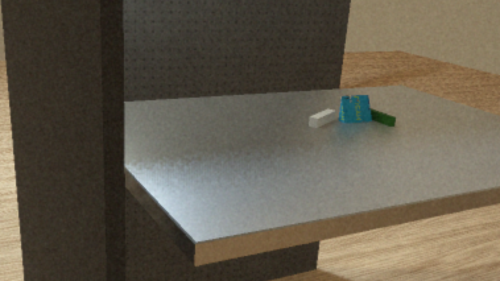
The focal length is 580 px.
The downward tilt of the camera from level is 17 degrees.
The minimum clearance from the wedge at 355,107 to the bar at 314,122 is 0.8 centimeters.
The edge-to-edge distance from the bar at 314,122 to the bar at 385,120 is 7.3 centimeters.
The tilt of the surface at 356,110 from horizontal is 66 degrees.
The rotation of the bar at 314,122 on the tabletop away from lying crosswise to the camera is 58 degrees.
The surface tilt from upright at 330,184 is 90 degrees.
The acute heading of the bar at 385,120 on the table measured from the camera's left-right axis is 58 degrees.
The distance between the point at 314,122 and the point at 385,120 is 15.3 centimeters.
